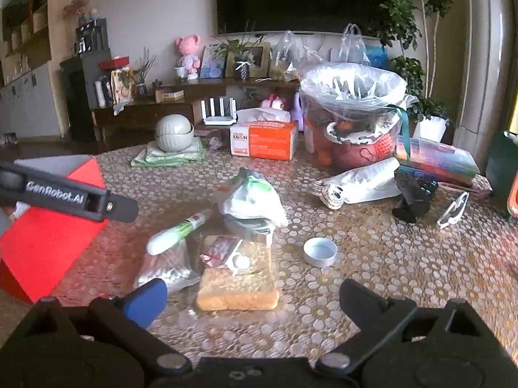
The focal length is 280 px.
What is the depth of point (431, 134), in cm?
134.9
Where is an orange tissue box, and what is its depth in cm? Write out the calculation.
Position in the image: (253, 139)
Edge pixels: (230, 140), (296, 141)
Apparent size = √((296 − 230)² + (141 − 140)²) = 66 px
True size ≈ 14.0 cm
Distance = focal length × true size ÷ apparent size = 280 × 14.0 ÷ 66 = 59.4 cm
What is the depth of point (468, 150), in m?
1.261
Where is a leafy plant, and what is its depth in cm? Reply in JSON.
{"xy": [145, 61], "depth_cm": 211.0}
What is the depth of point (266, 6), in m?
1.492
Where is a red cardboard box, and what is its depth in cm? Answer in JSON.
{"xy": [41, 245], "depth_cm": 27.2}
